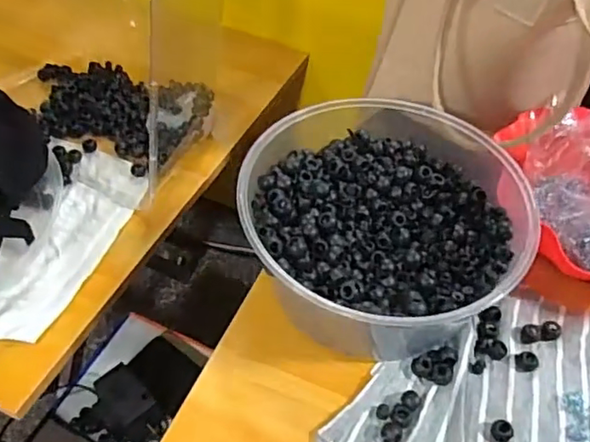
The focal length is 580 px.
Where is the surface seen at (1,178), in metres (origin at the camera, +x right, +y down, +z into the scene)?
(-0.239, -0.034, 0.475)

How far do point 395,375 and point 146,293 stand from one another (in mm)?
759

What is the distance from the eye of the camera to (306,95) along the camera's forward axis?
2.816 feet

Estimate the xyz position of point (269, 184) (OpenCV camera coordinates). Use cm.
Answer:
(-2.1, -3.0, 47.2)

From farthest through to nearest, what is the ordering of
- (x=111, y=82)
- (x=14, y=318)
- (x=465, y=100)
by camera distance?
(x=111, y=82) → (x=465, y=100) → (x=14, y=318)

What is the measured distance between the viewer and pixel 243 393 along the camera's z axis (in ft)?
1.426

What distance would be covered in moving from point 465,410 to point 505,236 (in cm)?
13.6

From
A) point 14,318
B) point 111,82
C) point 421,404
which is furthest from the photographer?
point 111,82

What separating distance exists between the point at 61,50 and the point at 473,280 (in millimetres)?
630

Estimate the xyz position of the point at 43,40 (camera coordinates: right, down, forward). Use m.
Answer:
(-0.342, -0.247, 0.795)

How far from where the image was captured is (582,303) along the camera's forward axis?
518 mm

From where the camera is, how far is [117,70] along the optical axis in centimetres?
70.9

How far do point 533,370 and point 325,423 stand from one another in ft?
0.572

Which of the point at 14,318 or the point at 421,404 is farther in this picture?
the point at 14,318

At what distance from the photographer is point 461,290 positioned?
431 millimetres

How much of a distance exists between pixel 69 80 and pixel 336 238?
1.494 ft

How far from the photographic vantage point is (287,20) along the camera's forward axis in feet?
2.633

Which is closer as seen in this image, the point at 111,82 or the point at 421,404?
the point at 421,404

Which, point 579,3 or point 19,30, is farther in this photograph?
point 19,30

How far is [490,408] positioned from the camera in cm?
43.9

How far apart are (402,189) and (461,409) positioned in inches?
7.30

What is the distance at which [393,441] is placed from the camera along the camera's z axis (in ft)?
1.358

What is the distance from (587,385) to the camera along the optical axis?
1.504 feet
